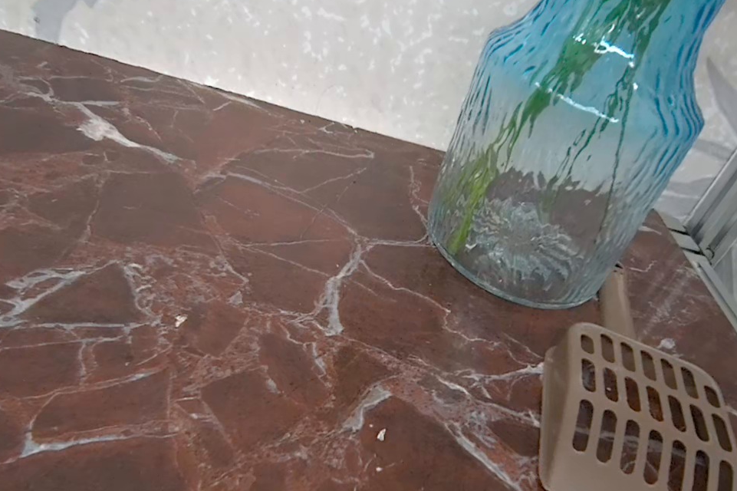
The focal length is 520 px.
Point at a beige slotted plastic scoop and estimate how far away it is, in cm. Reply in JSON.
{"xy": [639, 457], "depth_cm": 22.6}
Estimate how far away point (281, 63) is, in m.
0.435
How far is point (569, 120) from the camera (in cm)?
25.1
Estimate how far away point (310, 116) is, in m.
0.416
